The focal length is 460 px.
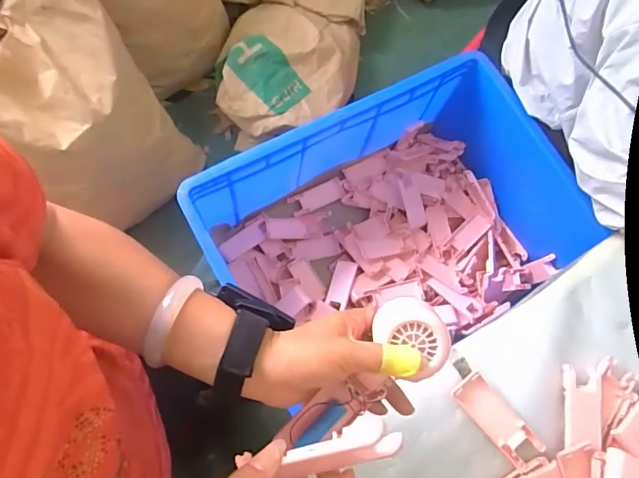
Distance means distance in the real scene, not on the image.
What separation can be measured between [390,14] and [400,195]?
1.005 meters

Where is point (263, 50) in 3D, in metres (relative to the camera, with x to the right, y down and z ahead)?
(-0.148, -0.499, 1.204)

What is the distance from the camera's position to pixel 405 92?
69.9 centimetres

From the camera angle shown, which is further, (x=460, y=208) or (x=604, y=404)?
(x=460, y=208)

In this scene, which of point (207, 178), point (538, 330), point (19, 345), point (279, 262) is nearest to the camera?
point (19, 345)

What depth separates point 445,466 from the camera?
0.481 m

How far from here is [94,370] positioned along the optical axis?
24.5 cm

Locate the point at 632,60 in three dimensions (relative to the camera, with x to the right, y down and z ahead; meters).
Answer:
(0.355, -0.203, 0.517)

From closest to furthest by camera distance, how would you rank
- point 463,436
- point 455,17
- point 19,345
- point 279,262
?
point 19,345
point 463,436
point 279,262
point 455,17

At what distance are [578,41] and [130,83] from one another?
2.824 ft

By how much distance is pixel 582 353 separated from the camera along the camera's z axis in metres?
0.527

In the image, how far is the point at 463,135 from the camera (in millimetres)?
854

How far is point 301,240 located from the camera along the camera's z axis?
0.822 meters

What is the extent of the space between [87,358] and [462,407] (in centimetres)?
39.4

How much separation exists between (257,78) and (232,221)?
1.881 ft

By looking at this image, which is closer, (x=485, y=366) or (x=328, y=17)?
(x=485, y=366)

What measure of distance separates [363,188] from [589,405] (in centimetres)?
50.4

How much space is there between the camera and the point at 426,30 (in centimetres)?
154.5

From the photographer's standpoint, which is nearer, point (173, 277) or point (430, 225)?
point (173, 277)

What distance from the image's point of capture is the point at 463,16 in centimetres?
153.9

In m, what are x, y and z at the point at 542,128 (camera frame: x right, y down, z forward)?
(0.350, -0.173, 0.713)

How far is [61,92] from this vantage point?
2.921 feet

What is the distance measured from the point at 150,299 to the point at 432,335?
0.212m
